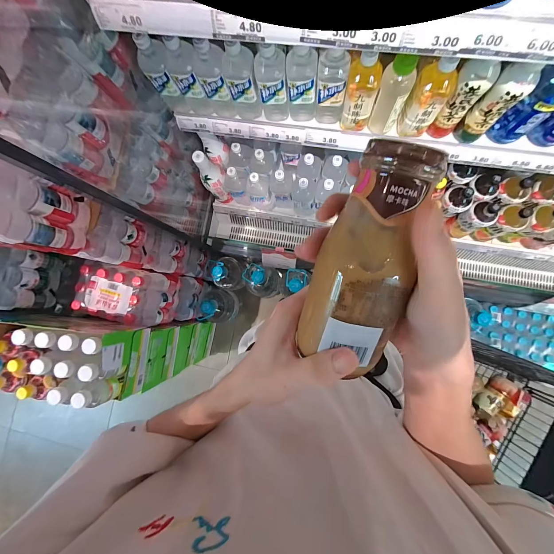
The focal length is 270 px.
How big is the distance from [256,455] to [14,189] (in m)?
0.609

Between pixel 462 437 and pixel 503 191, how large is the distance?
0.881 metres

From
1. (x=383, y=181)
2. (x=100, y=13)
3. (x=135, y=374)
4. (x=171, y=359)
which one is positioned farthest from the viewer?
(x=171, y=359)

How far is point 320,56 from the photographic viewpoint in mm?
537

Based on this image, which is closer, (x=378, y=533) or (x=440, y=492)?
(x=378, y=533)

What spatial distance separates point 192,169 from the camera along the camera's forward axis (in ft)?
3.174

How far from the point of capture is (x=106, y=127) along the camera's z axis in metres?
0.591

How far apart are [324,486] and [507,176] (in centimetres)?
103.1

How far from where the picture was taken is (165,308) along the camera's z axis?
0.975m

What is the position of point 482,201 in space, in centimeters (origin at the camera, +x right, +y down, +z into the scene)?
(62.3, -22.7, 82.1)

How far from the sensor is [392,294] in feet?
0.550

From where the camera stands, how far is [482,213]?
0.812 metres

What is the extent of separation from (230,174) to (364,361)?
0.834m

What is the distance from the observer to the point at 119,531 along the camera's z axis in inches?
7.61

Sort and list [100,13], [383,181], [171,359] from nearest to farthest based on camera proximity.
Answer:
[383,181] < [100,13] < [171,359]

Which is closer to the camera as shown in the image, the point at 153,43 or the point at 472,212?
the point at 153,43

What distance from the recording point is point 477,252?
990 mm

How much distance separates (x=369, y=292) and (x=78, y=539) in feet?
0.825

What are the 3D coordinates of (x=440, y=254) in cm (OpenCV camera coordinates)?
(8.2, -1.1, 13.6)

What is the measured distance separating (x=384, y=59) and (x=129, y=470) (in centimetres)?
72.8

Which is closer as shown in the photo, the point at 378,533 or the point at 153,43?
the point at 378,533

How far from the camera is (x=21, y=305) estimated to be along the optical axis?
773 millimetres

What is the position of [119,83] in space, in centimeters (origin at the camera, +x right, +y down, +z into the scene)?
(-34.2, -42.1, 58.9)
